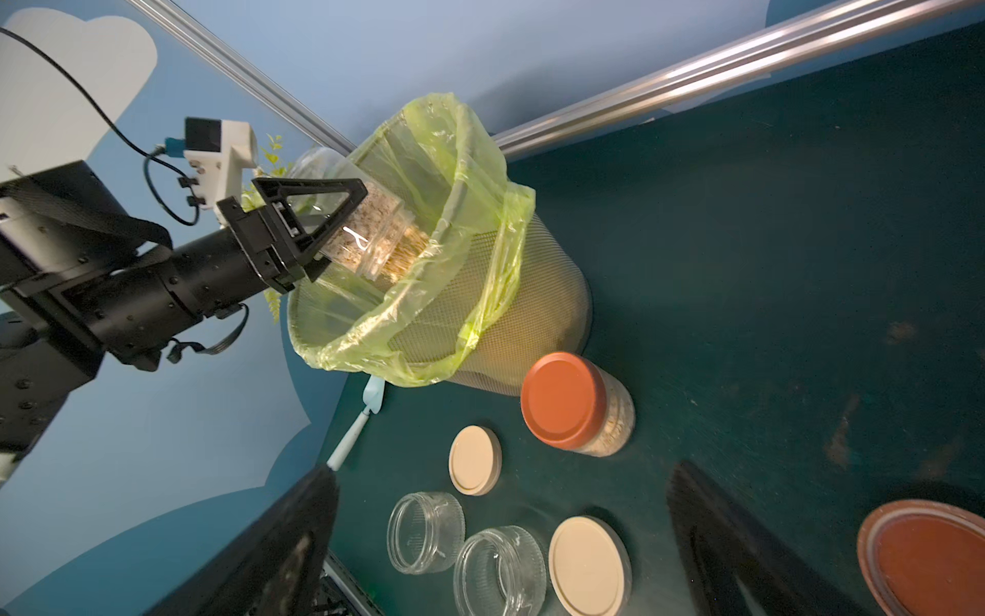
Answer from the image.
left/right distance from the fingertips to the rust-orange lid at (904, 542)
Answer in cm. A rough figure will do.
Right by 29 cm
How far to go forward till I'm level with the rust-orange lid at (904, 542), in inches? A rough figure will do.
3 in
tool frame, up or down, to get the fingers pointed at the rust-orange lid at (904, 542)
Down
